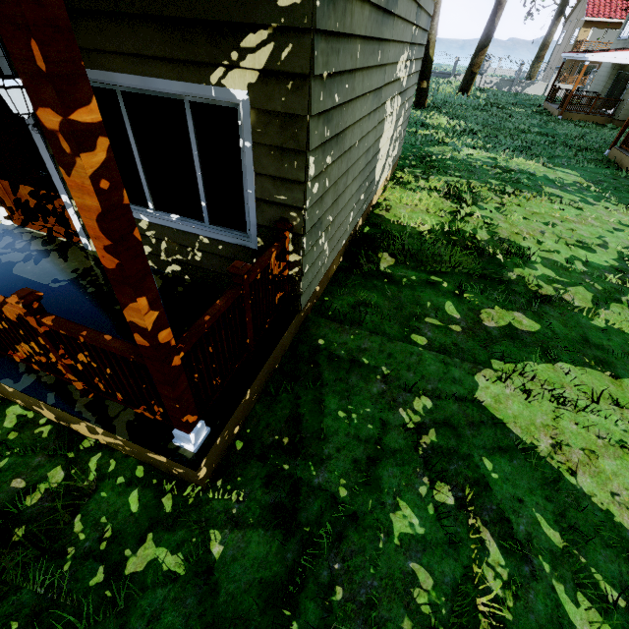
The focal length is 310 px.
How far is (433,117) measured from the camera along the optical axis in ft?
55.1

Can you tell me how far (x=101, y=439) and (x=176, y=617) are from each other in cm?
148

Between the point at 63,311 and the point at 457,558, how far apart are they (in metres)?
4.42

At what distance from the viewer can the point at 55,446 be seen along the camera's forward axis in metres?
2.77

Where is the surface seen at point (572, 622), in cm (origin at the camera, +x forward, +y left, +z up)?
(213, -175, -209)

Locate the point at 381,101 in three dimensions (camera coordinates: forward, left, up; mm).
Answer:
(4766, -1020, 3224)

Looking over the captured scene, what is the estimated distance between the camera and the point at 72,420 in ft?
8.82

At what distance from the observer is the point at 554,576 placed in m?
2.31

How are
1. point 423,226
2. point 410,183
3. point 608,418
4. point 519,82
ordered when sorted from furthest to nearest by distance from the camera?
point 519,82 > point 410,183 > point 423,226 > point 608,418

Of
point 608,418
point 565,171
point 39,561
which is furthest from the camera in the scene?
point 565,171

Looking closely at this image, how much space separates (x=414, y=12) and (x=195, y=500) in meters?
7.55

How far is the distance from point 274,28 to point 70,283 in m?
3.56

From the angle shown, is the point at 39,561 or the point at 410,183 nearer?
the point at 39,561

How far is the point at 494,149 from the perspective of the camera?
11734mm

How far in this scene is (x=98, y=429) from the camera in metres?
2.58

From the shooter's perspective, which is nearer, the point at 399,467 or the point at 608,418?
the point at 399,467

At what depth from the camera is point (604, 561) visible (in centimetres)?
239

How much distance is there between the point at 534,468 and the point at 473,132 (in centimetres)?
1570

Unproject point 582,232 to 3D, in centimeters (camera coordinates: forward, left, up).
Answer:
(698, -594, 182)

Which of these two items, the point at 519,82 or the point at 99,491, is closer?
the point at 99,491

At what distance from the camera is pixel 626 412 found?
134 inches

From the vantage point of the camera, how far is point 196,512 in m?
2.47

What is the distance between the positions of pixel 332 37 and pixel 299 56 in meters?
0.46
